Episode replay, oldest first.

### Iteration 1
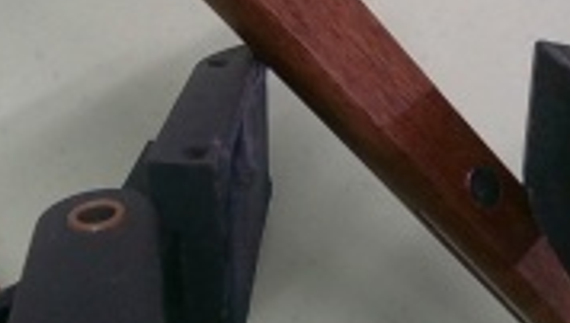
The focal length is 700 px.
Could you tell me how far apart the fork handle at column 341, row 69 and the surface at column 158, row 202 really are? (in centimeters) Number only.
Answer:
3

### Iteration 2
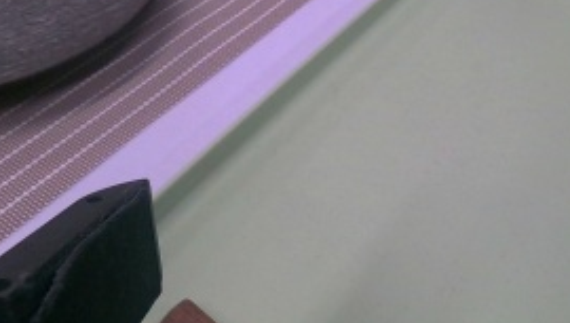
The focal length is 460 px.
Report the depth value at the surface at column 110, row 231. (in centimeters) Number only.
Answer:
8
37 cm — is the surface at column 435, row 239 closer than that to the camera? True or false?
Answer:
True.

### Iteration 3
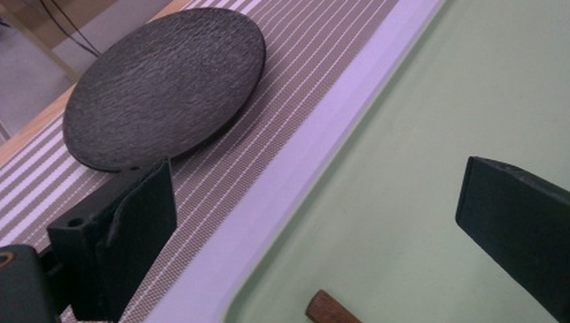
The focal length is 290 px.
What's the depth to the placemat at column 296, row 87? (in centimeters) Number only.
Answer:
26

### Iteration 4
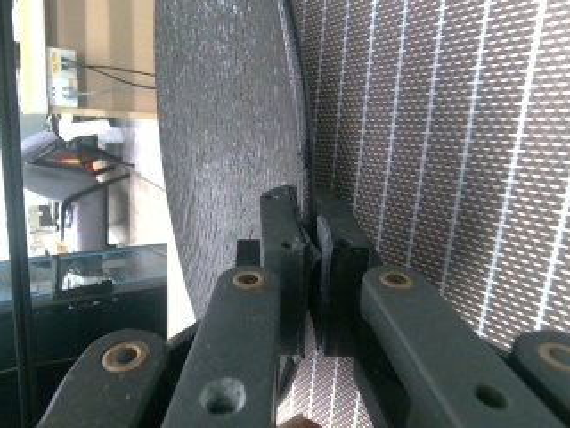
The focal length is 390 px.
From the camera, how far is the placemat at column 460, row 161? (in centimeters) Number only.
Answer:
11
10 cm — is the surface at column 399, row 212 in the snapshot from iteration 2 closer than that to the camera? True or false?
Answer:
False.
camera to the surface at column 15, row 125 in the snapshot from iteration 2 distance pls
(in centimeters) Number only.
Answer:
24
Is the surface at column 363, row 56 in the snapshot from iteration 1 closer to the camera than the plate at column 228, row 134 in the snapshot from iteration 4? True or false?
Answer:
True.
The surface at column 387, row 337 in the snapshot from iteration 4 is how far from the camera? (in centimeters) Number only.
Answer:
6
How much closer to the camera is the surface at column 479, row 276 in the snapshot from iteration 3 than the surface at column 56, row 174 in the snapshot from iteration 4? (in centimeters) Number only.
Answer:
268
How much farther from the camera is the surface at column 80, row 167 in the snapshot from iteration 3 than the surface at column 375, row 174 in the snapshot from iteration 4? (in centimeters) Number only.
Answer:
14
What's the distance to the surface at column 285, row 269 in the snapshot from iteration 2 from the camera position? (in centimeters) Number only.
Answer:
18
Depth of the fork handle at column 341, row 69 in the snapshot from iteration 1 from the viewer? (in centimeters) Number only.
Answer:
9
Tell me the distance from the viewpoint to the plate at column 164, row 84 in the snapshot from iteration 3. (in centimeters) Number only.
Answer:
29
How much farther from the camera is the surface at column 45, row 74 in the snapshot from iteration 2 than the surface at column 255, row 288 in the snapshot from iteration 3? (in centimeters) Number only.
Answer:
9
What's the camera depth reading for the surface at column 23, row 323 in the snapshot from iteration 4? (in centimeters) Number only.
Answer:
88
